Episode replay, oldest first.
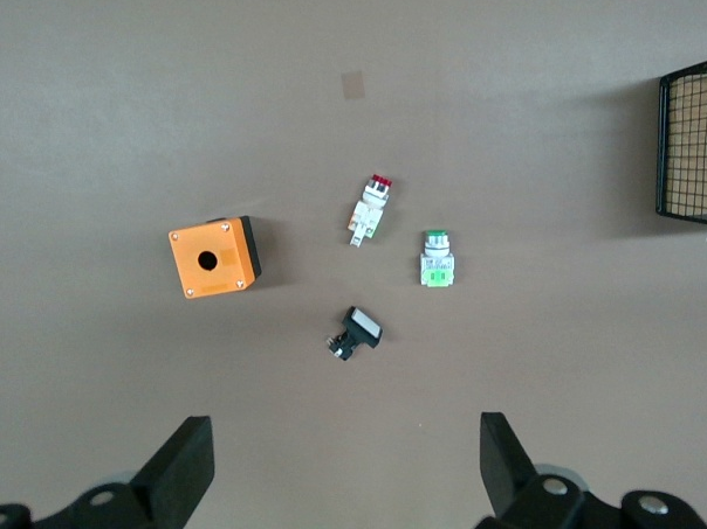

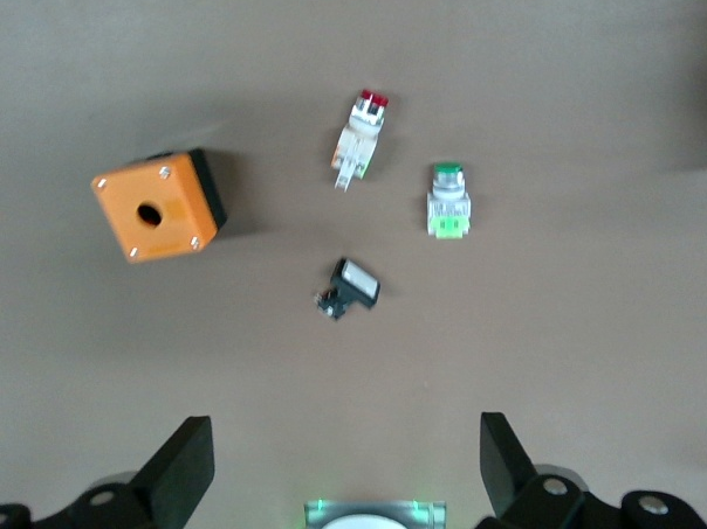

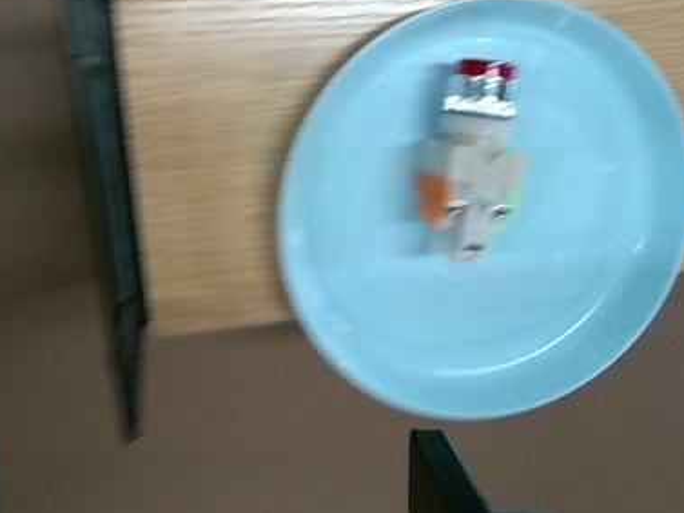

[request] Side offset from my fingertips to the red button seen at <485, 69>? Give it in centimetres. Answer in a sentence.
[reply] The lateral shift required before the jaws line up with the red button seen at <485, 69> is 11.1 centimeters to the right.
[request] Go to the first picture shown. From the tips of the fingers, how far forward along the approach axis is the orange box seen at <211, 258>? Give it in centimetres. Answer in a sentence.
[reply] Along the tool axis, the orange box seen at <211, 258> sits beyond the tool tip by 34.2 centimeters.
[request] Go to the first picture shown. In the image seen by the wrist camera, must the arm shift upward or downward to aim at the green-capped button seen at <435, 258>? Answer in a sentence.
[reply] Per the wrist feed, pointing the jaws at the green-capped button seen at <435, 258> needs a move up.
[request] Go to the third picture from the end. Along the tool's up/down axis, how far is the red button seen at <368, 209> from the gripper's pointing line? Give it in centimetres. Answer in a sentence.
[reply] In the tool frame, the red button seen at <368, 209>'s up/down displacement from the approach line is 8.1 centimeters up.
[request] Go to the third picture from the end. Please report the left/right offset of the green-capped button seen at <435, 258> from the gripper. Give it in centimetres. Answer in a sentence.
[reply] The left/right gap between the gripper fingers and the green-capped button seen at <435, 258> measures 7.6 centimeters to the right.
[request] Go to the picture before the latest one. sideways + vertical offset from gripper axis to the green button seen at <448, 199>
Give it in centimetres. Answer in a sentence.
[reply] Before approaching the green button seen at <448, 199>, the arm must first move 7.3 centimeters to the right and 8.9 centimeters up.
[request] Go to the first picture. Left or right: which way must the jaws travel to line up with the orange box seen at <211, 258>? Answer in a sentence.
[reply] Horizontally, the orange box seen at <211, 258> is offset from the gripper to the left.
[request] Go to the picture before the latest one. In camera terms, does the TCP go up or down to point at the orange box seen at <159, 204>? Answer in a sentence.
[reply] To face the orange box seen at <159, 204> head-on, the arm should shift in its camera frame up.
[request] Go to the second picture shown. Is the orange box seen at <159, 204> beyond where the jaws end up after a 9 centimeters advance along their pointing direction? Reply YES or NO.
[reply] YES
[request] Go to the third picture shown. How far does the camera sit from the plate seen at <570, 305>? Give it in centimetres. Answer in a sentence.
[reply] Measured from the camera, the plate seen at <570, 305> is 33.5 centimeters away.
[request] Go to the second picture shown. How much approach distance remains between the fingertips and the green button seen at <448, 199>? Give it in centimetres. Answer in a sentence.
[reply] Along the tool axis, the green button seen at <448, 199> sits beyond the tool tip by 24.8 centimeters.
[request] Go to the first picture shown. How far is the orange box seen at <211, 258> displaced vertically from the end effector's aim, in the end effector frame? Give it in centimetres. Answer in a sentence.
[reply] Viewed through the wrist-mounted camera, the orange box seen at <211, 258> is displaced vertically from the gripper's boresight by 2.7 centimeters up.
